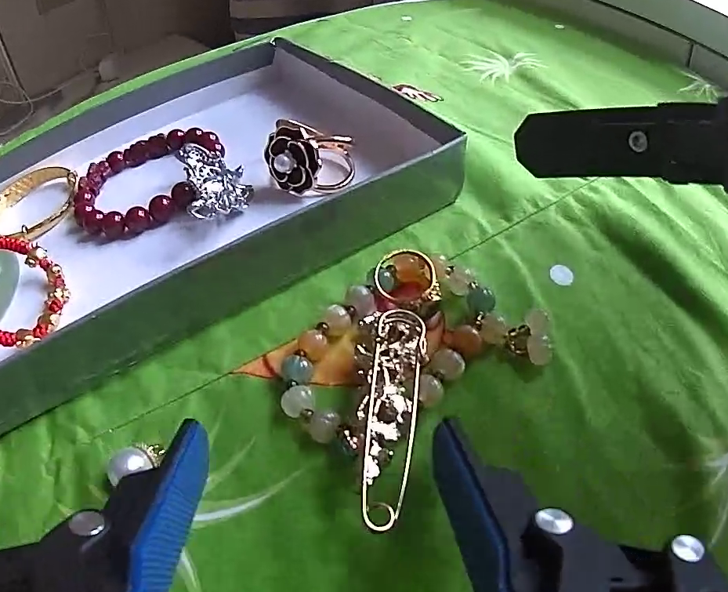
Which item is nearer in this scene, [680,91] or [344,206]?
[344,206]

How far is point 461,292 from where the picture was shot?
0.164m

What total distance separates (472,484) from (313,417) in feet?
0.191

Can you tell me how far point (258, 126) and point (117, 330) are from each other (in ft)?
0.513

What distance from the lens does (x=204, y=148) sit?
209mm

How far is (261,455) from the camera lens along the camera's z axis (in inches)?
5.17

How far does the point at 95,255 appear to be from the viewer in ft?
0.621

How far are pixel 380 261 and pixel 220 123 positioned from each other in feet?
0.503

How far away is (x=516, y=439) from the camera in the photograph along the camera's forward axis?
0.432ft

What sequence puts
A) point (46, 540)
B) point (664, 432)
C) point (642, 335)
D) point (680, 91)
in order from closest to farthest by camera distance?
point (46, 540) → point (664, 432) → point (642, 335) → point (680, 91)

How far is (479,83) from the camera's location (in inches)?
11.21

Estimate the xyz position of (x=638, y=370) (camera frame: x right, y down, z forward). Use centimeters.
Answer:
(9.4, 2.4, 14.4)

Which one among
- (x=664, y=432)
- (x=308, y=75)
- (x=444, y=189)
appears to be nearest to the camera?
(x=664, y=432)

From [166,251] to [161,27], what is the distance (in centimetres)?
93.7

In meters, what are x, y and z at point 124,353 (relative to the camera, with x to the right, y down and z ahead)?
(-0.079, 0.019, 0.145)

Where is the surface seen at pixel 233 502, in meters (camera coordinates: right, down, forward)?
(-0.036, 0.057, 0.122)

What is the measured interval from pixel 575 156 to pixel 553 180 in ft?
0.309

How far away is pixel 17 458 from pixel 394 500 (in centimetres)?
12.6

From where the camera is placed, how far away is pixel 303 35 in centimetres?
36.3

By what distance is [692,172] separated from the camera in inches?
3.89

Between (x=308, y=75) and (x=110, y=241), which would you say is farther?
(x=308, y=75)

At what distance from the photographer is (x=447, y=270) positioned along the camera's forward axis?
0.168 meters
